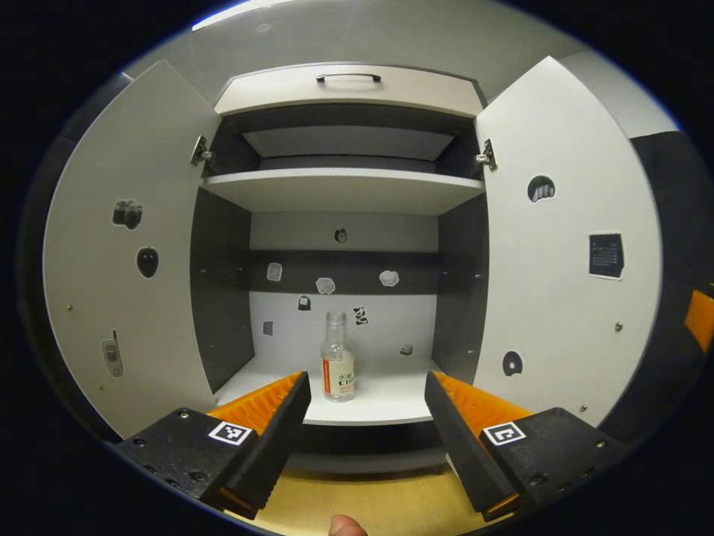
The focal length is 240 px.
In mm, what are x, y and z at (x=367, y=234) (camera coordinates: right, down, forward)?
(26, -92, 575)

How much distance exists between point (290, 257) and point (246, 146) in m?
0.333

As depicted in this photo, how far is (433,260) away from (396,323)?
0.204m

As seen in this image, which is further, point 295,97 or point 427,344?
point 427,344

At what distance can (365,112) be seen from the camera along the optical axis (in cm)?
33.6

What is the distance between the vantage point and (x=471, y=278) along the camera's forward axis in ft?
1.283

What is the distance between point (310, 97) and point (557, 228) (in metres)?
0.410

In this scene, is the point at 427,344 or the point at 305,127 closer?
the point at 305,127

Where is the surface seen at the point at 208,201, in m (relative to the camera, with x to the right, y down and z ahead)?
(-0.264, -0.134, 0.347)

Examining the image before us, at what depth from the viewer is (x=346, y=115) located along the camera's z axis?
0.350 meters

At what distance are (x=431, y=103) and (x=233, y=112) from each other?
13.45 inches

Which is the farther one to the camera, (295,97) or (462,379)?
(462,379)

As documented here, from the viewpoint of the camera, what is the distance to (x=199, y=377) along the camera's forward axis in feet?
0.916

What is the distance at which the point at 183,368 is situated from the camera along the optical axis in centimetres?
24.4

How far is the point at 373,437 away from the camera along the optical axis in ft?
1.407

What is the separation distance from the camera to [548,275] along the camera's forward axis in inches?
7.31

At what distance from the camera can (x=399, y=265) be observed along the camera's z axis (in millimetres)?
575

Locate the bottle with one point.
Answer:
(339, 356)
